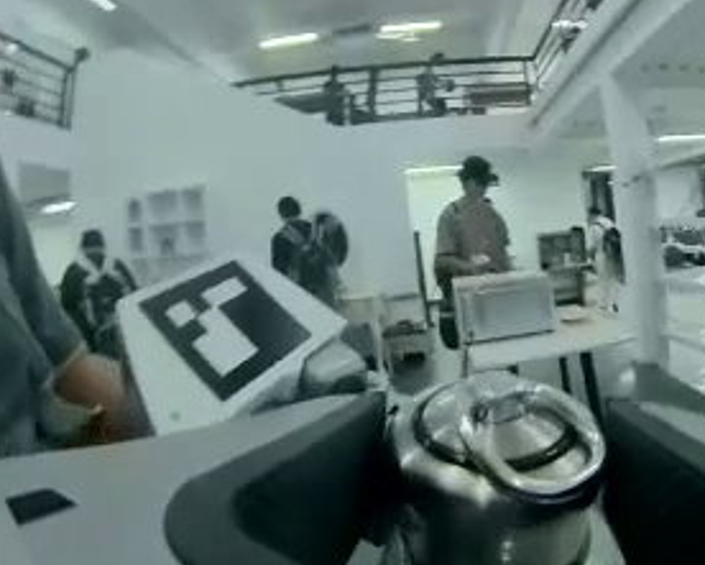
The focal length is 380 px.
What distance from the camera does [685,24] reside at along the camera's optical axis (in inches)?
52.58

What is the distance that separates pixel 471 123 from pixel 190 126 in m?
3.487

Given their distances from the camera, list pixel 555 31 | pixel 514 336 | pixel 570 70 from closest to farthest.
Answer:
pixel 514 336, pixel 570 70, pixel 555 31

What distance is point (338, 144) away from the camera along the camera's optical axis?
3.876 m

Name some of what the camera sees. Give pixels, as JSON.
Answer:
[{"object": "lid", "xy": [496, 471]}]

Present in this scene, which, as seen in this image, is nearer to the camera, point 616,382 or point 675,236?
point 616,382

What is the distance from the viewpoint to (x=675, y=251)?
513.5 centimetres

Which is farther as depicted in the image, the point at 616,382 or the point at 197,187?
the point at 197,187

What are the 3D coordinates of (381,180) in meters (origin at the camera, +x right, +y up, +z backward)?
(0.264, 1.015, -3.838)

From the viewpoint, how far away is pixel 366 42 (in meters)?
7.423

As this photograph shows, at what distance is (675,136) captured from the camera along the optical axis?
3.786 m

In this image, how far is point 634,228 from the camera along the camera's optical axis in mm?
2306

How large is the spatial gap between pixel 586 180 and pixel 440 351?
4.318 m

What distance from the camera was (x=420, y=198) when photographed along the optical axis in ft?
20.441

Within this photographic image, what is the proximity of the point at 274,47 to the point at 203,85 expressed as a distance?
4.494m

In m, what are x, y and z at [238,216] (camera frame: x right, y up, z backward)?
(-1.147, 0.631, -3.994)

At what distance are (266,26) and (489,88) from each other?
179.60 inches

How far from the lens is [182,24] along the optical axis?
21.010 ft
